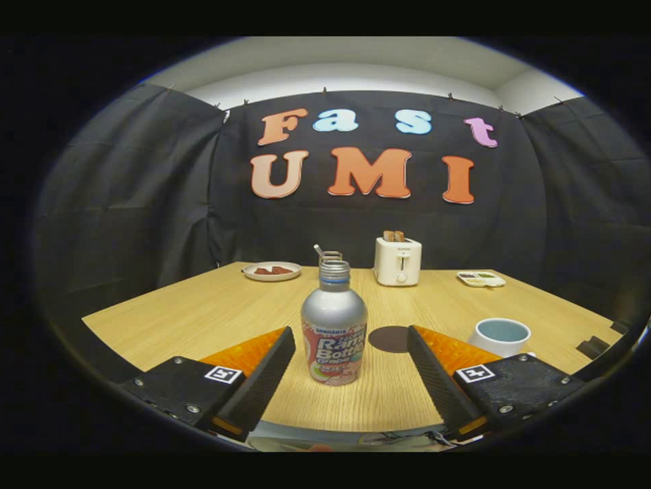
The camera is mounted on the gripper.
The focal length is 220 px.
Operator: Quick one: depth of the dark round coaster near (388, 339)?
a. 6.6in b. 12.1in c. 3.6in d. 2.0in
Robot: b.
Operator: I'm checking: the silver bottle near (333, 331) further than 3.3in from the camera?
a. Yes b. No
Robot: a.
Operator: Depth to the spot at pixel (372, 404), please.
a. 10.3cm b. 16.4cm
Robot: b.
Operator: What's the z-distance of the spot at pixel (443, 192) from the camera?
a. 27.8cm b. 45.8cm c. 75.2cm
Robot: c.
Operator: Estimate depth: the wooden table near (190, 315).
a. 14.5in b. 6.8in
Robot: a.
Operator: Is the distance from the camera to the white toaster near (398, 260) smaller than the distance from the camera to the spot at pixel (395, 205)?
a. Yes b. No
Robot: a.
